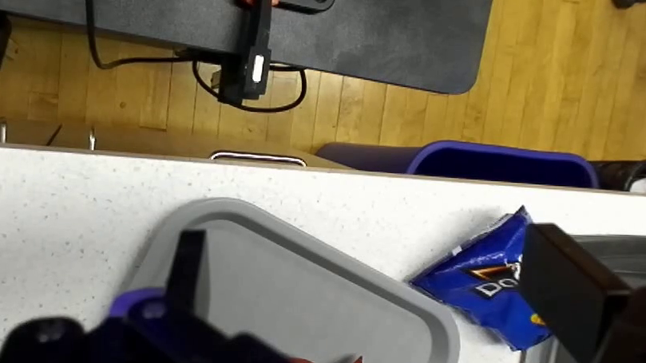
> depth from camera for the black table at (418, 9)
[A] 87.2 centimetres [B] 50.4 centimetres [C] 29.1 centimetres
B
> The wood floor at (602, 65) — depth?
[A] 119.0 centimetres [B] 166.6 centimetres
B
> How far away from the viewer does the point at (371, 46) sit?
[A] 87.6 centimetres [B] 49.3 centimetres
B
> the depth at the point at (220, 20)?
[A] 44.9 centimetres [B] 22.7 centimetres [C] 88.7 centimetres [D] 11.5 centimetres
A
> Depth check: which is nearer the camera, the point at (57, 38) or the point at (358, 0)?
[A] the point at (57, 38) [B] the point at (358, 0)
B
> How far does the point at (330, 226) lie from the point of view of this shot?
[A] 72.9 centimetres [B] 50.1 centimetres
B
